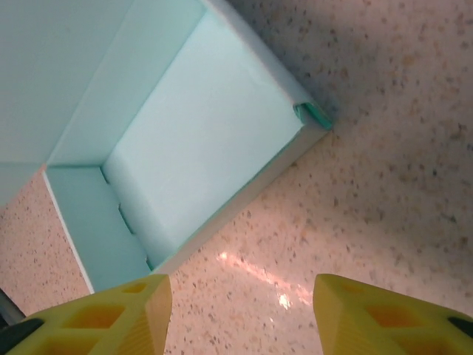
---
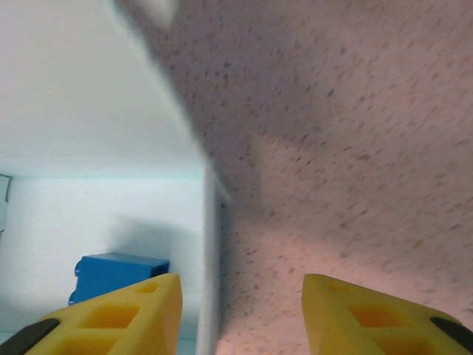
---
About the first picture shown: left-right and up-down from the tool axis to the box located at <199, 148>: Left by 2.4 cm, up by 1.4 cm
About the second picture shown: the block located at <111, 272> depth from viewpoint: 14.9 cm
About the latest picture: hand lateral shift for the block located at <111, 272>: Left by 6.7 cm
